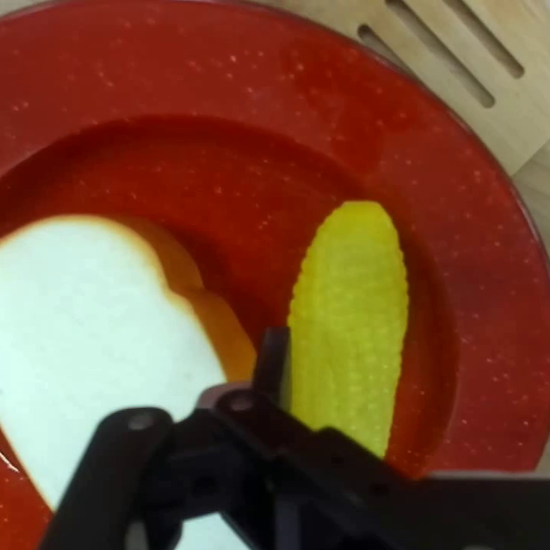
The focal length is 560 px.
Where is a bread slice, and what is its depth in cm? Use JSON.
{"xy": [73, 307], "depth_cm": 18.3}
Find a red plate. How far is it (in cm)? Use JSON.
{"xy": [158, 62], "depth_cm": 16.2}
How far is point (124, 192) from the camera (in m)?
0.195
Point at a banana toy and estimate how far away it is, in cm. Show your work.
Location: (350, 316)
Opposite edges: (287, 317), (405, 333)
Size in the image = sqrt((405 - 287)^2 + (333 - 317)^2) = 119 px
Actual size: about 3.9 cm
Depth = focal length * actual size / size in the image = 560 * 3.9 / 119 = 18.4 cm
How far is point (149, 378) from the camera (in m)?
0.187
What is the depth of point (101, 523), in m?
0.082
